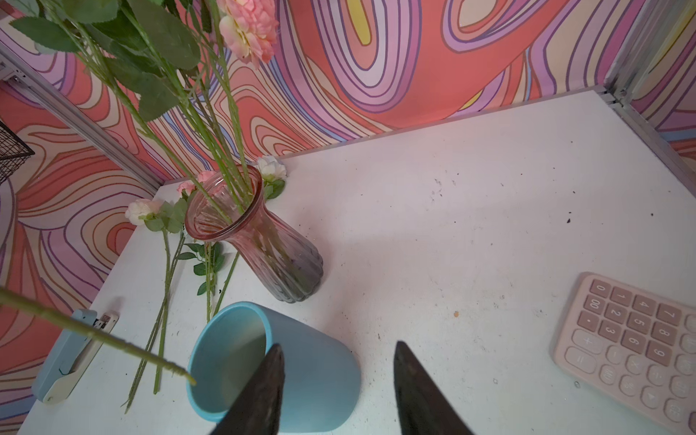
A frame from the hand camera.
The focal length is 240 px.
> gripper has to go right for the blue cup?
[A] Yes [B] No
B
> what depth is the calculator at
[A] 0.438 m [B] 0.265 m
B
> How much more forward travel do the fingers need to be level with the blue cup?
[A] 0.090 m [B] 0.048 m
A
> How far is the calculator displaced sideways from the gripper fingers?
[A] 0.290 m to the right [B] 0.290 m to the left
A
